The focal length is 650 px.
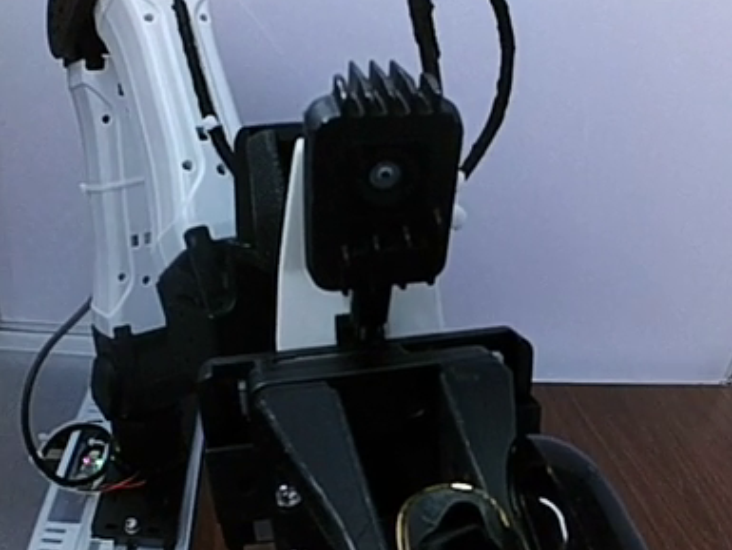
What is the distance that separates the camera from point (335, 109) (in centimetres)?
13.7

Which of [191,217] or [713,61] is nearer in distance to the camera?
[191,217]

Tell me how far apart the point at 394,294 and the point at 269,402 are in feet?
0.171

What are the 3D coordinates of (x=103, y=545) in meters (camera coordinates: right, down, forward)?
(-0.205, 0.201, 0.438)

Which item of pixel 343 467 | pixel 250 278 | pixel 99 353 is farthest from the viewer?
pixel 99 353

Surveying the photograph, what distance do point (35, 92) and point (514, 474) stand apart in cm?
64.4

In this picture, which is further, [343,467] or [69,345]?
[69,345]

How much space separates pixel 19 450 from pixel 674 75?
0.770m

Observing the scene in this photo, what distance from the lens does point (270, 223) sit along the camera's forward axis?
24.6cm

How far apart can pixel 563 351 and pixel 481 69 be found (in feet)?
1.219

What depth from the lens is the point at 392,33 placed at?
60.6 centimetres

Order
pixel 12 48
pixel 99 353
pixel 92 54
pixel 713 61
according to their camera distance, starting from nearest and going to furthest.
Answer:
1. pixel 92 54
2. pixel 99 353
3. pixel 12 48
4. pixel 713 61

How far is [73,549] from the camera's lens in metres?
0.430

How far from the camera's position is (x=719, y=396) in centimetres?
73.3

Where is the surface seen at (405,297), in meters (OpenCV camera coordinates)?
(0.012, 0.007, 0.191)

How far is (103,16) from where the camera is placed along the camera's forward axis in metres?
0.341

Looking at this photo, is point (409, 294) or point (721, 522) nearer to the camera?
point (409, 294)

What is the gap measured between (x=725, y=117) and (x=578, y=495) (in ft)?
2.366

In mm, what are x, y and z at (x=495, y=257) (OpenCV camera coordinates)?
(146, -20, 724)

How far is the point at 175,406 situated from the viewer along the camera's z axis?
19.27 inches

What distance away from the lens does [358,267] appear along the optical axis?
159mm

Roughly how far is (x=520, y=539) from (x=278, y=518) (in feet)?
0.254

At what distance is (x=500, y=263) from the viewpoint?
2.387 ft
